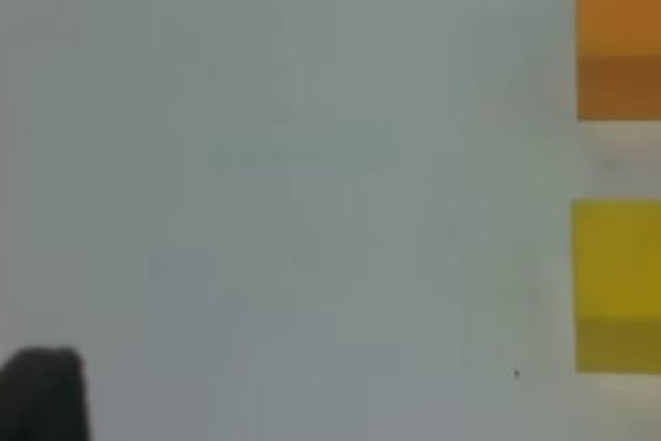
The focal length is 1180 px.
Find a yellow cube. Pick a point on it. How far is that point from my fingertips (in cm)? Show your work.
Where the fingertips would meet: pixel (364, 391), depth: about 12.0 cm
Yellow cube: pixel (646, 283), depth: about 35.2 cm
Forward = object depth - fingertip depth = 35.2 - 12.0 = 23.2 cm
Right of the fingertips: about 8.8 cm
Down from the fingertips: about 2.6 cm
Distance = sqrt(forward^2 + right^2 + down^2) = sqrt(23.2^2 + 8.8^2 + 2.6^2) = 24.9 cm
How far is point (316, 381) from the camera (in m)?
0.390
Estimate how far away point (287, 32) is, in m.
0.489
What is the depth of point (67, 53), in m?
0.499
